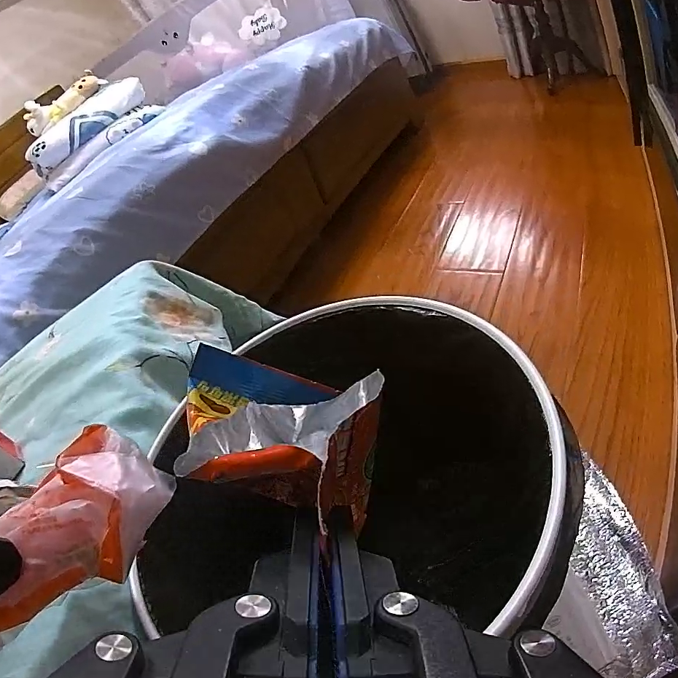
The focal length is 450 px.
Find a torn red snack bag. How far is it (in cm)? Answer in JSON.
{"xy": [292, 438], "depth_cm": 12.3}
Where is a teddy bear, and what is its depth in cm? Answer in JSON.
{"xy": [41, 115], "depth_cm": 131.8}
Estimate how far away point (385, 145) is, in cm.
129.9
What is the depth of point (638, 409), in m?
0.557
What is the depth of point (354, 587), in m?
0.085
